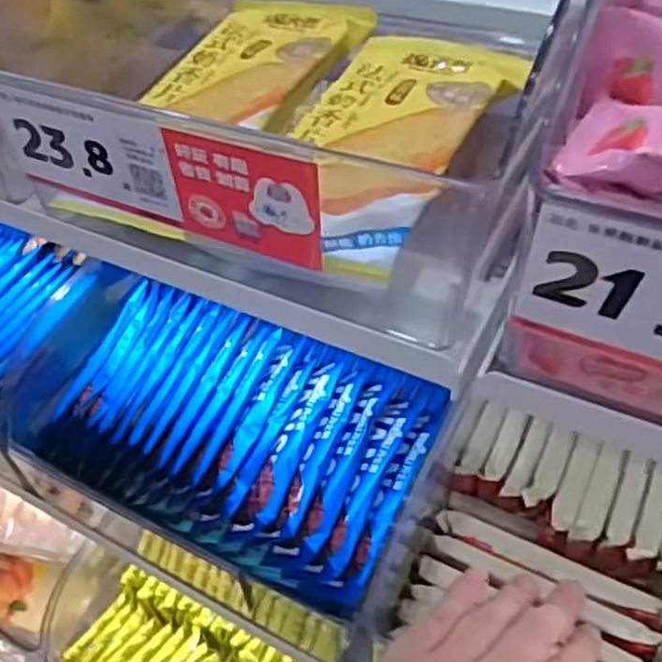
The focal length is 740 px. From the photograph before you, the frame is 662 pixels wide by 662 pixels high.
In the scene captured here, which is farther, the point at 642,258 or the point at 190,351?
the point at 190,351

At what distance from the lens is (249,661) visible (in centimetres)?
62.8

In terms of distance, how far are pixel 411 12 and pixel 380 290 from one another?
302 mm

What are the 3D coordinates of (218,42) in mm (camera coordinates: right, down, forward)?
(-72, -181, 462)

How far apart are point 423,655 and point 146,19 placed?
1.401ft

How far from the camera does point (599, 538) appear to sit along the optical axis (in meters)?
0.461

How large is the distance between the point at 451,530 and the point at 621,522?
0.093 metres

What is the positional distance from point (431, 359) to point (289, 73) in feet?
0.650

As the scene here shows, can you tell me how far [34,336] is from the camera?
0.462 metres

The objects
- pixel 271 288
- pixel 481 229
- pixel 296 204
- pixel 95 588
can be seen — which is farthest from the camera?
pixel 95 588

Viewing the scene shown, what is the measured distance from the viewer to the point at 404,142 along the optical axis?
0.380 m

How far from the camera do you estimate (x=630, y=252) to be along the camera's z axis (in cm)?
25.1

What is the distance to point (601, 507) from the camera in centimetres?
46.8

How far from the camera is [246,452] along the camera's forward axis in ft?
1.352

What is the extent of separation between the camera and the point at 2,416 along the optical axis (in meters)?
0.445

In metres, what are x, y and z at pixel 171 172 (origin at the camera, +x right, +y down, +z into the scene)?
(-0.069, -0.068, 0.312)

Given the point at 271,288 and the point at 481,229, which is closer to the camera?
the point at 481,229

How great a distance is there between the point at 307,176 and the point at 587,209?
0.094m

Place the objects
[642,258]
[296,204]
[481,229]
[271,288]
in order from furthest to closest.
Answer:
[271,288] → [481,229] → [296,204] → [642,258]

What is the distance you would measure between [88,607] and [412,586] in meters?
0.374

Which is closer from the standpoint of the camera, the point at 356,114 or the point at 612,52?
the point at 612,52

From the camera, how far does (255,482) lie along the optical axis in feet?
1.337

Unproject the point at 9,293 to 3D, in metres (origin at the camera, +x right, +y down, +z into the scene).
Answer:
(-0.227, -0.027, 0.492)
